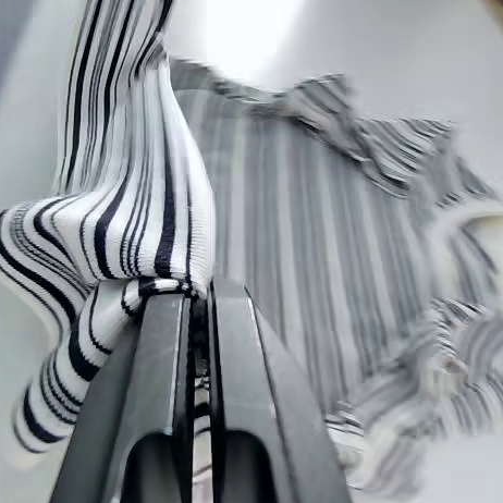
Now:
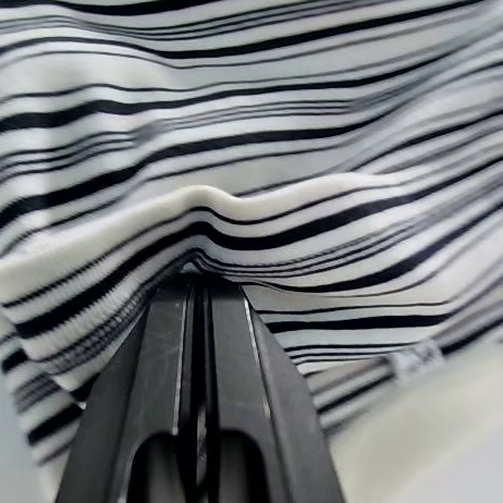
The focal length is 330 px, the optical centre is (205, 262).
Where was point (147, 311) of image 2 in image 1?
on the gripper
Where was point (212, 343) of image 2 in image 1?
on the gripper
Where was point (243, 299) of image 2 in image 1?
on the gripper
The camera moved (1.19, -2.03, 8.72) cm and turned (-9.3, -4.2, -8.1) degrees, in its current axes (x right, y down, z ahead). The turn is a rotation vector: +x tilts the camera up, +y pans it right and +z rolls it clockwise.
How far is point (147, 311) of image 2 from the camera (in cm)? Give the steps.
Match in image 1: it moves with the camera, so can't triangulate
Depth ≈ 7.5 cm
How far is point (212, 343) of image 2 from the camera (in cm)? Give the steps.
Match in image 1: it moves with the camera, so can't triangulate
Depth ≈ 6.7 cm
